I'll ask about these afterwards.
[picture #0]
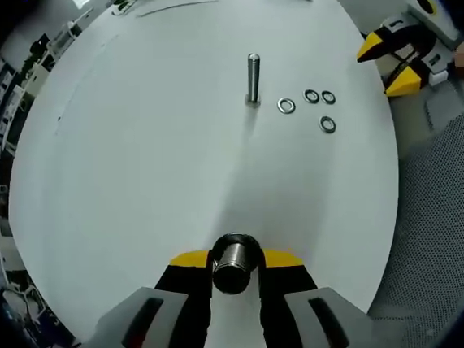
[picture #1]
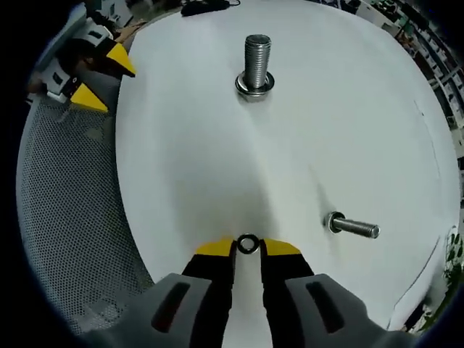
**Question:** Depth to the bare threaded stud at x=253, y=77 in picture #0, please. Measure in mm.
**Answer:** 129

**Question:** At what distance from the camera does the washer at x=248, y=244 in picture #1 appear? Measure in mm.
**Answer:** 124

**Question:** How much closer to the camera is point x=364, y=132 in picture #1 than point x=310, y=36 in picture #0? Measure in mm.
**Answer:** 53

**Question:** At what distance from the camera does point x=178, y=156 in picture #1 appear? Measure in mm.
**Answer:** 138

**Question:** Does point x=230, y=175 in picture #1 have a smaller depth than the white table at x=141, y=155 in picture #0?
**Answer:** Yes

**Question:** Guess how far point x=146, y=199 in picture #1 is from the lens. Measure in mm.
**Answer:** 132

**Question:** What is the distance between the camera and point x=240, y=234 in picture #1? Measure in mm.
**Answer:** 126

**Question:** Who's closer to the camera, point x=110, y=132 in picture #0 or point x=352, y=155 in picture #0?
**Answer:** point x=352, y=155 in picture #0

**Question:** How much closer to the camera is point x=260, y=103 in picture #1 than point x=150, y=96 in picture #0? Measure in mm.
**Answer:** 42

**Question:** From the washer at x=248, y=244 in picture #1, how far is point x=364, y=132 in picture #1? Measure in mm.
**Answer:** 184

